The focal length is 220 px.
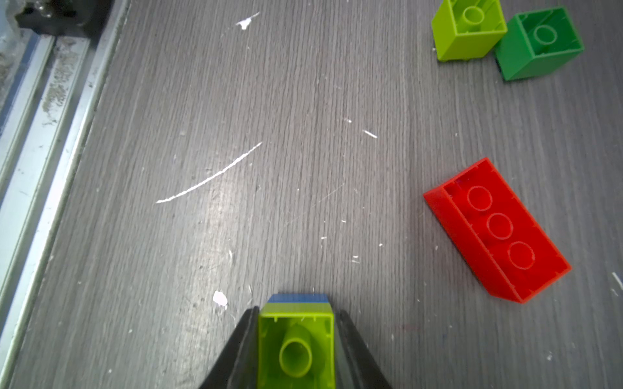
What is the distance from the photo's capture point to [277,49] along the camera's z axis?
166mm

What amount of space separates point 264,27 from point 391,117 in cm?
11.7

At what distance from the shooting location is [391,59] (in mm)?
161

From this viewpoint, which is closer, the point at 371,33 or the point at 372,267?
the point at 372,267

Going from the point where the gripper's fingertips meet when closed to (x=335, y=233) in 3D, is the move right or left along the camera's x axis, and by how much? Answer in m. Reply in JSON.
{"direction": "right", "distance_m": 0.021}

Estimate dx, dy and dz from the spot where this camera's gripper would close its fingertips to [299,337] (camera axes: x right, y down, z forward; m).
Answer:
(-0.001, -0.001, -0.013)

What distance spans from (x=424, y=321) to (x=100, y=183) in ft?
0.73

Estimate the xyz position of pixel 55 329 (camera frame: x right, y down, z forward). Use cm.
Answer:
(-14.8, 7.5, 13.1)

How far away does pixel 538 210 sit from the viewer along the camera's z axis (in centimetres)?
13.6

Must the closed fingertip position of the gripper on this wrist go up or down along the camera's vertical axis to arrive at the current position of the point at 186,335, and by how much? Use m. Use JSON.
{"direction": "down", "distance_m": 0.026}

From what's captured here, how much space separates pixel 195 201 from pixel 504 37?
0.23m

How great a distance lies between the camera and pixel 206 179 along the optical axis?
5.78 inches

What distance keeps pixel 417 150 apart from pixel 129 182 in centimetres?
19.5

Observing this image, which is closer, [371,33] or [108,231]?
[108,231]

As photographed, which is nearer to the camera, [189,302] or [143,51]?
[189,302]

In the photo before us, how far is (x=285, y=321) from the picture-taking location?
0.09 metres

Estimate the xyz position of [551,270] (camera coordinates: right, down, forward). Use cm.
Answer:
(12.7, 3.5, 11.1)

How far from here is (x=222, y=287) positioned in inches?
5.23

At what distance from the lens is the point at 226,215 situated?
0.464 ft

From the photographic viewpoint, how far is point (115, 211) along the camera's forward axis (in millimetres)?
145

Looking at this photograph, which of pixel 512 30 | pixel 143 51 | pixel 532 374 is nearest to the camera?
pixel 532 374

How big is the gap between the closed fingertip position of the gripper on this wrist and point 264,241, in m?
0.05

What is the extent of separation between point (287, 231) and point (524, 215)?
12.9 cm

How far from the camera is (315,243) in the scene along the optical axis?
0.14 meters

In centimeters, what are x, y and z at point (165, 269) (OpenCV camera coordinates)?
(-8.4, 4.3, 13.6)

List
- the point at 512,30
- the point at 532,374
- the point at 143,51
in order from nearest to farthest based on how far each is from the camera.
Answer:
the point at 532,374, the point at 512,30, the point at 143,51

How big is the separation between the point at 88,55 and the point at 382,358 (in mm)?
285
